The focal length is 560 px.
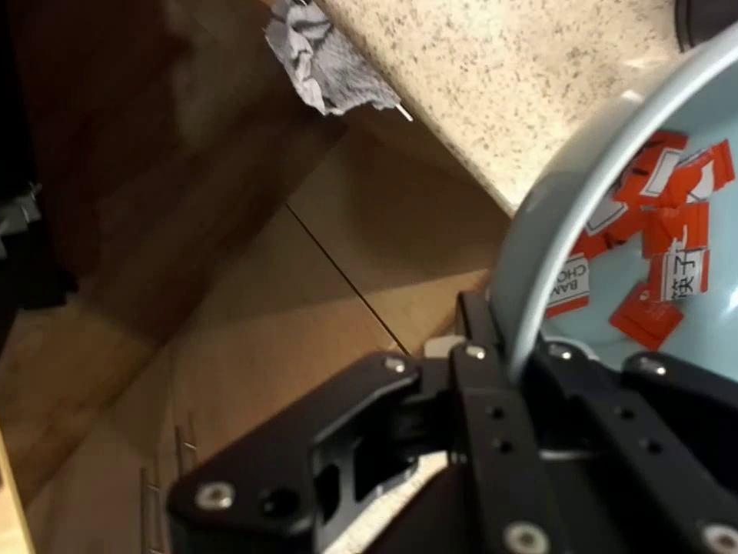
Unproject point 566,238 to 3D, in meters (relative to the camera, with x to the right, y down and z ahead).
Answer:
(0.044, -0.008, 0.124)

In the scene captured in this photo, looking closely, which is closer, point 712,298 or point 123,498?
point 712,298

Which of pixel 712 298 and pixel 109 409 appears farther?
pixel 109 409

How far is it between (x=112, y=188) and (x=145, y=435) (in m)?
0.519

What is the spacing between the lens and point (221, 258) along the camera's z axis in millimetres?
1338

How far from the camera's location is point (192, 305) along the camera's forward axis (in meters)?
1.331

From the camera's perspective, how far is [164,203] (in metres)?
1.256

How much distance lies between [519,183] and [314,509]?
483mm

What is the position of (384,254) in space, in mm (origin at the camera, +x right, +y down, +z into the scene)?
(23, -33, 818)

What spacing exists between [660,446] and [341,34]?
1.389ft

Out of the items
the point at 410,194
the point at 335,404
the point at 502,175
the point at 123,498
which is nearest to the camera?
the point at 335,404

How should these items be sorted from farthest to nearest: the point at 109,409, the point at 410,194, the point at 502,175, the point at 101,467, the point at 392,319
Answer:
the point at 109,409
the point at 101,467
the point at 410,194
the point at 392,319
the point at 502,175

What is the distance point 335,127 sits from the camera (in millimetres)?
1270

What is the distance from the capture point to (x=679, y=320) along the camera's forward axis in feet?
0.648

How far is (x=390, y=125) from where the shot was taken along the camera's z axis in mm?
845

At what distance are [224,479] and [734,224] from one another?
18.3cm

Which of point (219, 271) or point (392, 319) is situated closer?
point (392, 319)

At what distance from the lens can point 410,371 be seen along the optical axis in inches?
4.73

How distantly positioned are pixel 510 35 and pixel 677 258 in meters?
0.344

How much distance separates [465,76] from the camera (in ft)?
1.548

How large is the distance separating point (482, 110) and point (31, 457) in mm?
1387

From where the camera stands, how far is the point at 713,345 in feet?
0.658

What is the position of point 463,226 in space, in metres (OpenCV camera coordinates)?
(0.121, -0.064, 0.715)
